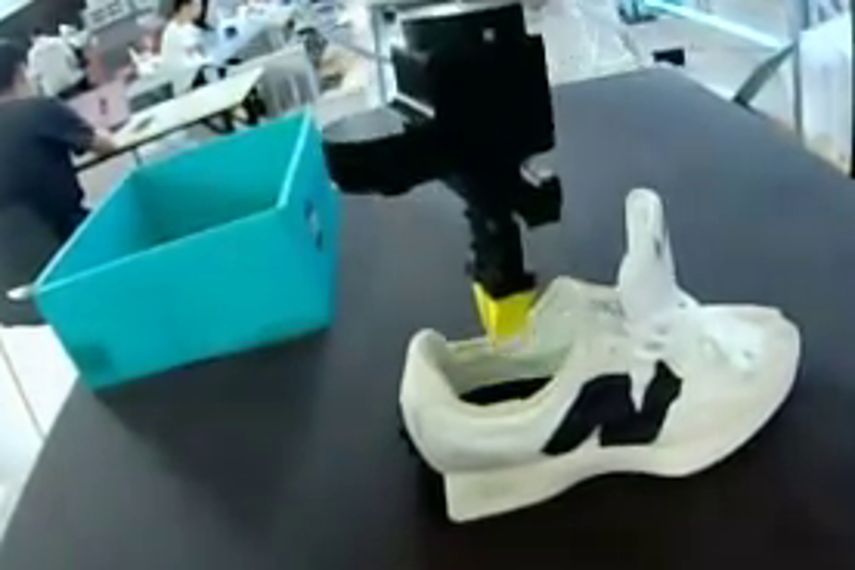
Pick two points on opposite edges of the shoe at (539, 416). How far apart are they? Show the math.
Real size: about 20.5 cm
Edges: (445, 479), (706, 307)
Apparent size = sqrt((706 - 445)^2 + (479 - 307)^2) = 313 px
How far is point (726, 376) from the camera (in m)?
0.396
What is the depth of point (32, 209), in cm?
162.0
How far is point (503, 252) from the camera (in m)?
0.352
